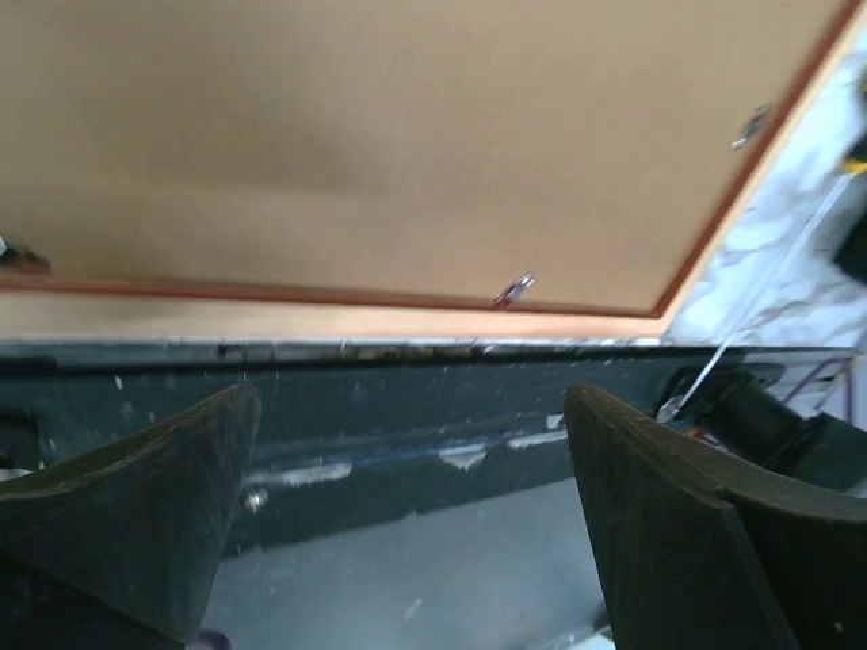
To get my fingers lined up with the small metal clip at pixel (x=512, y=289), which way and how far do I move sideways? Right: 4.2 centimeters.
Report fingertip-to-dark rail at pixel (x=136, y=373) range. About 11.3 centimeters.
After a 7 centimeters push forward along its pointing axis, is the end effector still shy of the small metal clip at pixel (x=512, y=289)? Yep.
